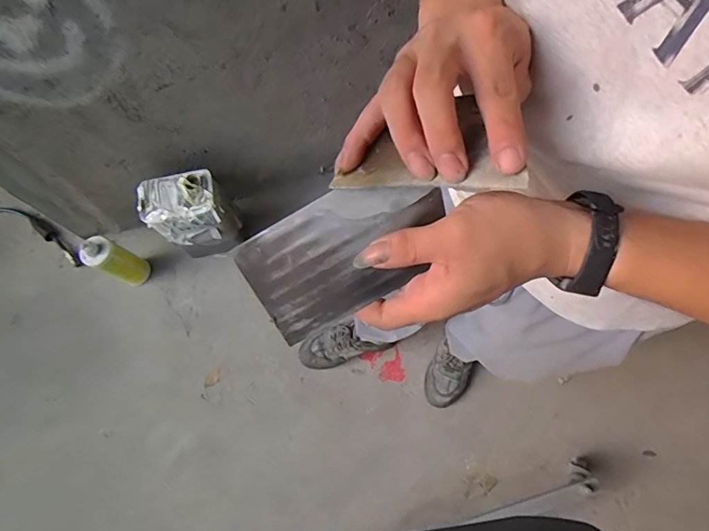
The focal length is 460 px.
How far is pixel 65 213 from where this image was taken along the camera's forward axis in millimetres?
1250

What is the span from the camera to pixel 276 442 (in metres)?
1.193

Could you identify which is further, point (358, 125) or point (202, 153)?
point (202, 153)

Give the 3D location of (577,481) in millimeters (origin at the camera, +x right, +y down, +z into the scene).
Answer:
(496, 479, 1010)

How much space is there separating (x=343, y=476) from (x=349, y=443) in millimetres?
78

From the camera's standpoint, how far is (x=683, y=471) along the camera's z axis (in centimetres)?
109.5

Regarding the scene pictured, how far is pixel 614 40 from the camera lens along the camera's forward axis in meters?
0.228

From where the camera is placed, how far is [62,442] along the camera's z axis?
1.176 metres

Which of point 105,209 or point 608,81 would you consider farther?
point 105,209

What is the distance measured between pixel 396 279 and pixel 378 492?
1.003 meters

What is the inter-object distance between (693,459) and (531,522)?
1139 mm

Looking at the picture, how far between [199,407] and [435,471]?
2.079 ft

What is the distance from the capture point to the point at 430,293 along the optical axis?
267 mm

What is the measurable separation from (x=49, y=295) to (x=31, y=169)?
1.384ft

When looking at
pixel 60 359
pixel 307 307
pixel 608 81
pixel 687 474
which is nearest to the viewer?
pixel 608 81

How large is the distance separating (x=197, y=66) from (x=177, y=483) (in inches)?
38.18

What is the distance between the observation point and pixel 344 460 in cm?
117.1

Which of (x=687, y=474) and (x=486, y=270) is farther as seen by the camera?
(x=687, y=474)

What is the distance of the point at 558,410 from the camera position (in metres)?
1.145

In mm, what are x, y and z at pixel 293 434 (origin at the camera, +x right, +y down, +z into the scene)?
(-156, 437, 1201)

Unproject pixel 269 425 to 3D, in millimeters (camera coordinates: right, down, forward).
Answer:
(-220, 416, 1208)

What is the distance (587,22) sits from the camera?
9.35 inches

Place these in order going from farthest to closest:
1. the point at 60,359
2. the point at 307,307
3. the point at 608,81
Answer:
the point at 60,359 → the point at 307,307 → the point at 608,81
